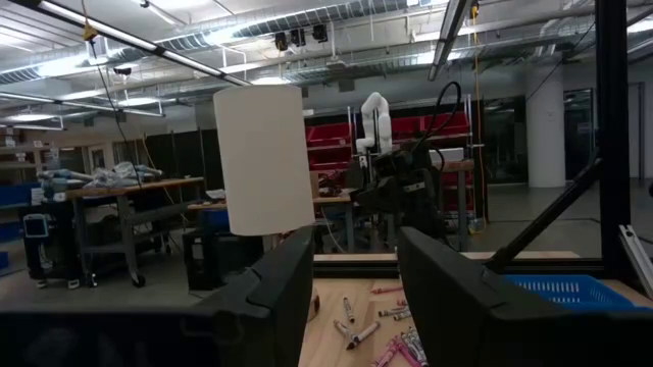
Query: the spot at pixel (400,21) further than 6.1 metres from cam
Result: No
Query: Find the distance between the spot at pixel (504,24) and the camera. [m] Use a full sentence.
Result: In camera coordinates, the spot at pixel (504,24) has a depth of 3.846 metres.
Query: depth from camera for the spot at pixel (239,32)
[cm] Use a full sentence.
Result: Along the camera's viewing axis, the spot at pixel (239,32) is 385.5 centimetres out.
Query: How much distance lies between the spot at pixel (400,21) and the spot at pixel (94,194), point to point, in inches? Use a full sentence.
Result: A straight line from the spot at pixel (400,21) to the spot at pixel (94,194) would be 157.5 inches long.
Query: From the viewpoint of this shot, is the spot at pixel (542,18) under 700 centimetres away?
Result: Yes
